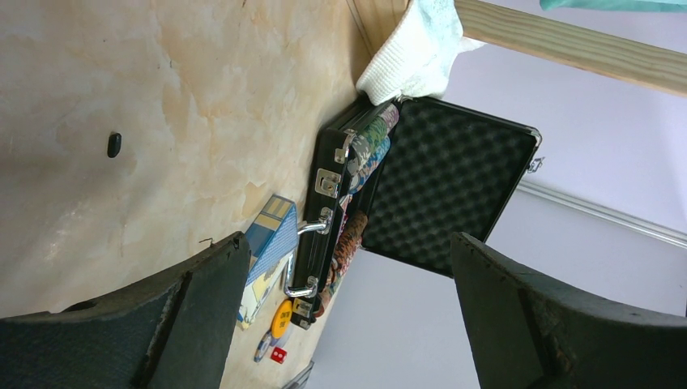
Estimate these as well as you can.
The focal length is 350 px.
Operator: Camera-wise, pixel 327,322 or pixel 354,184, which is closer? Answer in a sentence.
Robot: Pixel 354,184 is closer.
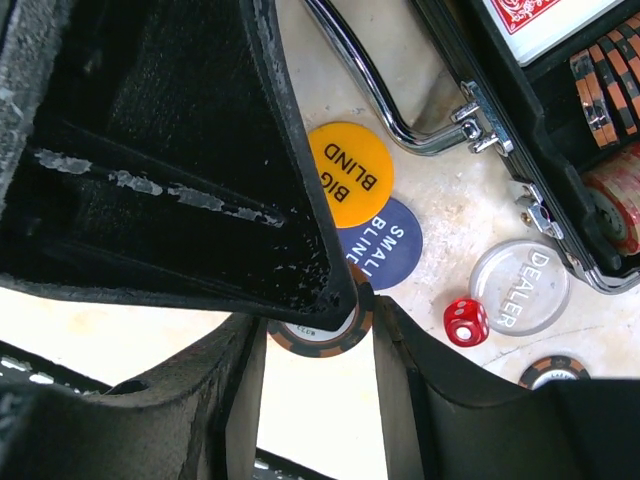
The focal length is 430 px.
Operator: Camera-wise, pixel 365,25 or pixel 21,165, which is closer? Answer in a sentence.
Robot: Pixel 21,165 is closer.
